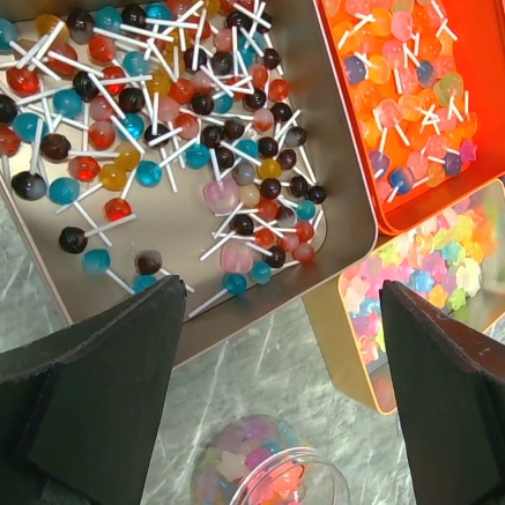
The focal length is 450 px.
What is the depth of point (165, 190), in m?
0.272
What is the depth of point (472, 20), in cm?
37.6
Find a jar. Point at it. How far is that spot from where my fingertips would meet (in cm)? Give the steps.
Where the fingertips would meet: pixel (282, 289), depth ≈ 14.9 cm
Jar: pixel (257, 466), depth ≈ 26.9 cm
Forward = object depth − fingertip depth = 26.9 − 14.9 = 12.0 cm
Right of the fingertips ≈ -2.0 cm
Down from the fingertips ≈ 12.1 cm
Total distance = √(forward² + right² + down²) = √(12.0² + (-2.0)² + 12.1²) = 17.2 cm
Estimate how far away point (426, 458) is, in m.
0.097
